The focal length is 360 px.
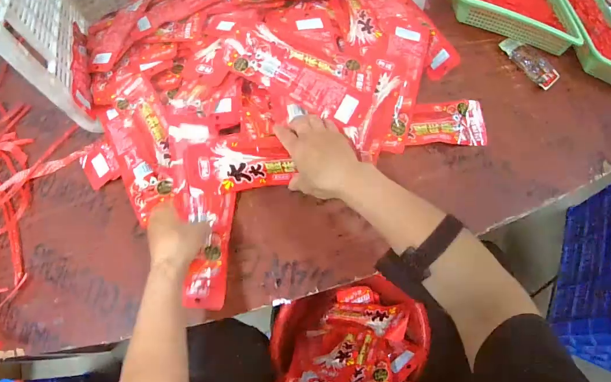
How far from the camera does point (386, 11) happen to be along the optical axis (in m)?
0.54

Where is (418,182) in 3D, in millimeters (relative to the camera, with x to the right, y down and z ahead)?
(162, -14, 487)

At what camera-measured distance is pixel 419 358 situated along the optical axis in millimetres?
466

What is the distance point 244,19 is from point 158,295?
437mm

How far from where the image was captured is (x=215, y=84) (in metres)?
0.50

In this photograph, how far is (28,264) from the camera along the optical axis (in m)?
0.44

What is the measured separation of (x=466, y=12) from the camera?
0.57 metres

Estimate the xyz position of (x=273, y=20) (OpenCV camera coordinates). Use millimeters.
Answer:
(-36, -276, 530)

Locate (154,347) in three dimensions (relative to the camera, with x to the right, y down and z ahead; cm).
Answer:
(-13.6, 14.8, 28.8)

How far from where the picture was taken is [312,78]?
1.646 ft

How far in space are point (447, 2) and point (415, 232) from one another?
22.04 inches

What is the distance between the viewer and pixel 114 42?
514 mm

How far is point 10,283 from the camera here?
0.42m

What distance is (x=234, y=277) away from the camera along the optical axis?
1.455 feet

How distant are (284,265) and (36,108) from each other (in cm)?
60.1
